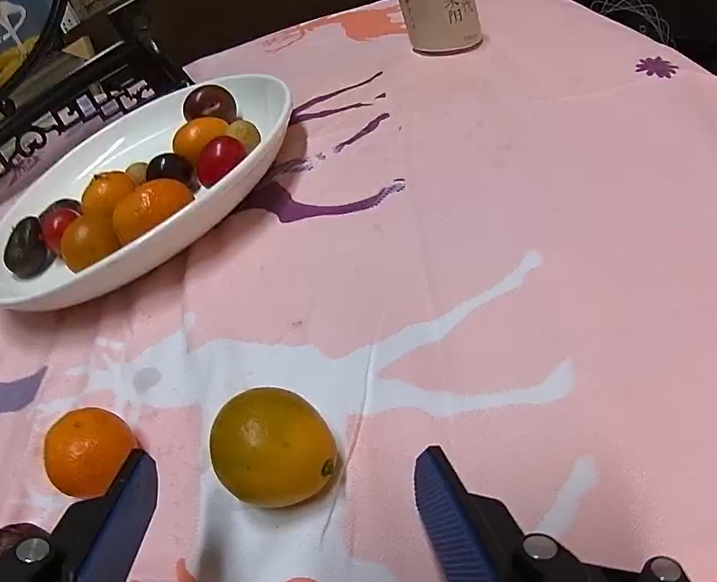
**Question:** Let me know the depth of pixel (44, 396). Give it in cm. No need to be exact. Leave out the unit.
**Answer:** 19

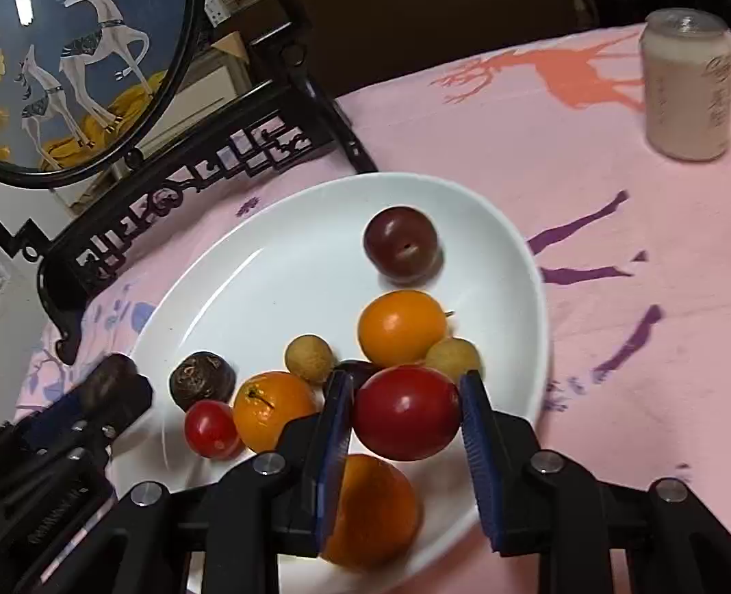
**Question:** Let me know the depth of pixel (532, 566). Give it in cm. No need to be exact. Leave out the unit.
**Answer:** 13

